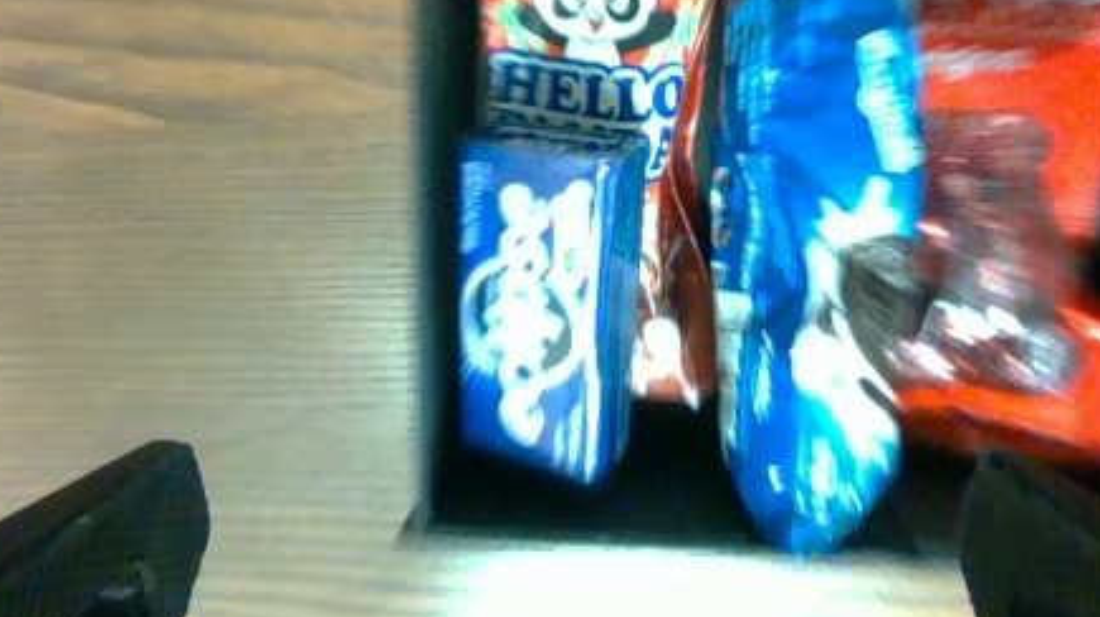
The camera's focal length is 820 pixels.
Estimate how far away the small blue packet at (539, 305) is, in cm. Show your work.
Actual size ~ 3.9 cm
Endpoints: (461, 300), (633, 311)
Size in the image = sqrt((633 - 461)**2 + (311 - 300)**2) = 172 px
Distance = focal length * actual size / size in the image = 820 * 3.9 / 172 = 18.6 cm
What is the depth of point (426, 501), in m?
0.189
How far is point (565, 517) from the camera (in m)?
0.195
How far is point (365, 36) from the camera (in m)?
0.250
